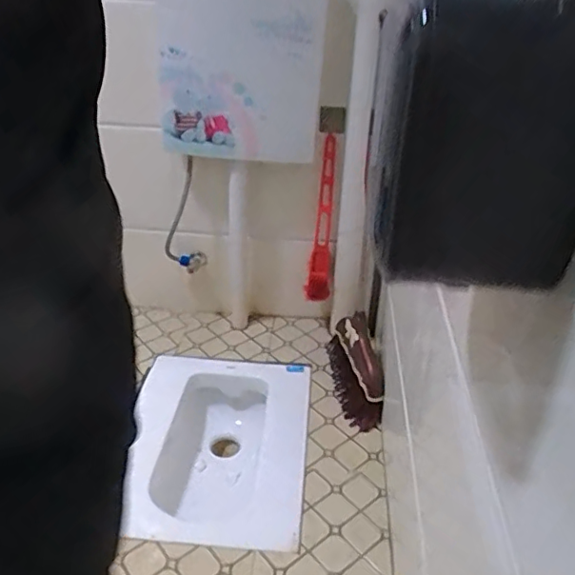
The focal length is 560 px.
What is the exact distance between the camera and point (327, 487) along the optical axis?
3.937ft

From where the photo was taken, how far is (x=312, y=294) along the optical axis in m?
1.61

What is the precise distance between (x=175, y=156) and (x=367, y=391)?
738 mm

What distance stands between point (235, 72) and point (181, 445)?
955 millimetres

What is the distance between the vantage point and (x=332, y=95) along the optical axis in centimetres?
132.0

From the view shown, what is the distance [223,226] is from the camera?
1.54m

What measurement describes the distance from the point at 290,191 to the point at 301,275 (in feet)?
0.79

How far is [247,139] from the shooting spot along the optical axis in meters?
1.31

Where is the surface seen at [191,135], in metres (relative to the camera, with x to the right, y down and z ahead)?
(-0.229, -0.363, 1.351)

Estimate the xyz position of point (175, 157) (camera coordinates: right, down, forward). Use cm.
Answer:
(-27.5, -31.9, 138.6)

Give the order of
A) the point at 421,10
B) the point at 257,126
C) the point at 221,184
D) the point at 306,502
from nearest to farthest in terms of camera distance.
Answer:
the point at 421,10
the point at 306,502
the point at 257,126
the point at 221,184

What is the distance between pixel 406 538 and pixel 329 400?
0.41m

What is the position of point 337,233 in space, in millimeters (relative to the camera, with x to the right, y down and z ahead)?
(131, -141, 1477)

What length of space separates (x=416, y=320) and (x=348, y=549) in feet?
1.67

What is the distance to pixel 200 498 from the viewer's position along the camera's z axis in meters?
1.34

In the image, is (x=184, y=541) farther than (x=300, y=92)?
No

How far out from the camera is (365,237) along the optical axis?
136.3cm

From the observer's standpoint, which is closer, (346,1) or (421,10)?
(421,10)

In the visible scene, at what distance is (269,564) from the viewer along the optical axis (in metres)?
1.04

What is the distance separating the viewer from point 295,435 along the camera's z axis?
136.3cm

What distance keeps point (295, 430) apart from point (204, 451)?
0.30m

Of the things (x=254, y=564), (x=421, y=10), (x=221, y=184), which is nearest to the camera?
(x=421, y=10)

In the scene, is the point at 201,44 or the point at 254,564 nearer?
the point at 254,564
